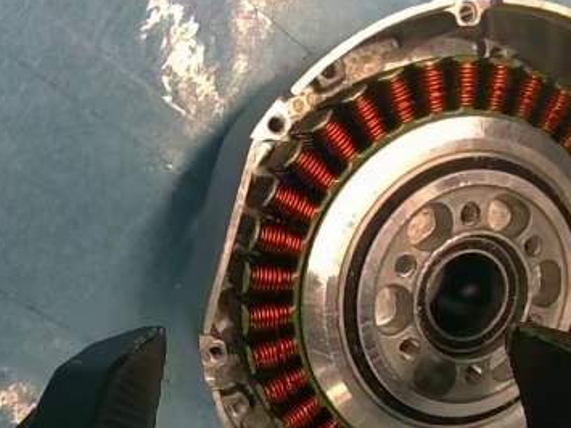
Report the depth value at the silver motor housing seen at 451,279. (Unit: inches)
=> 4.6 inches from the camera.
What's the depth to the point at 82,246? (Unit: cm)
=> Roughly 12.5 centimetres from the viewpoint.
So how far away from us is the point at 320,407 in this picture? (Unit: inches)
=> Approximately 4.5 inches.
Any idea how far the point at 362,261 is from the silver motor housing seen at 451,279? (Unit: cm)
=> ~1.9 centimetres
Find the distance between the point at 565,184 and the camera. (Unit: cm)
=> The point at 565,184 sits about 11.9 centimetres away.
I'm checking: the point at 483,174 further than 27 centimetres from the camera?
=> No
